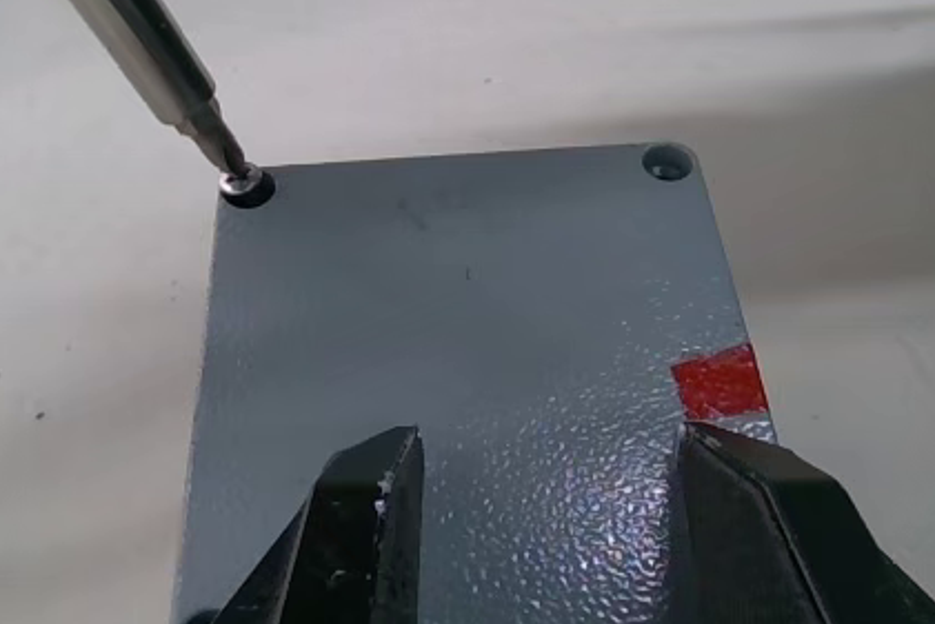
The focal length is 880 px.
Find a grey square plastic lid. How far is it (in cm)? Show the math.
Position in the image: (503, 303)
Opposite edges: (202, 369), (679, 424)
Span in pixels = sqrt((679 - 202)^2 + (424 - 369)^2) = 480 px
True span ≈ 6.0 cm
Depth = focal length * true span / span in pixels = 880 * 6.0 / 480 = 11.0 cm
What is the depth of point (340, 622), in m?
0.064
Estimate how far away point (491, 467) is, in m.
0.104
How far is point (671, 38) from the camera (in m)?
0.226
